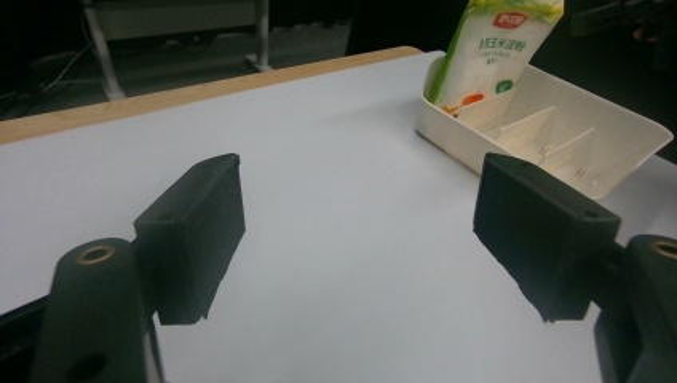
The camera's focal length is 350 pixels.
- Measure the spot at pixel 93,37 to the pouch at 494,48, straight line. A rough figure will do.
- Approx. 1.57 m.
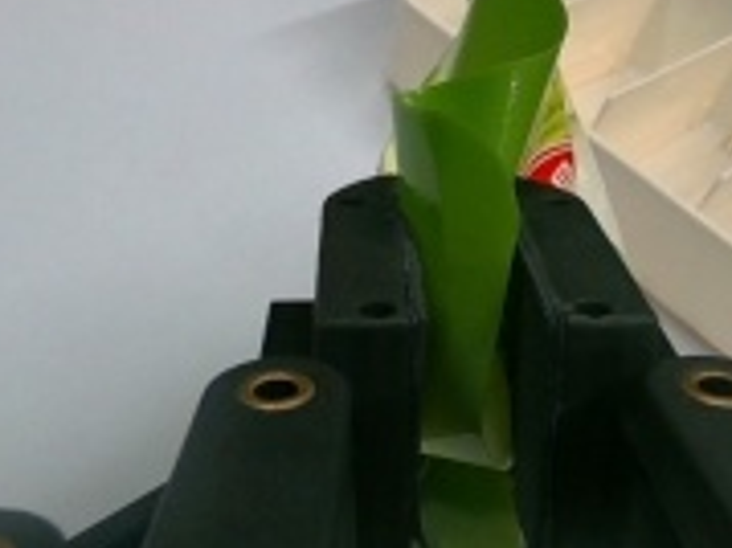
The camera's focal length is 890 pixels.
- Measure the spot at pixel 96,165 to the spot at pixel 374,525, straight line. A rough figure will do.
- Approx. 0.28 m.
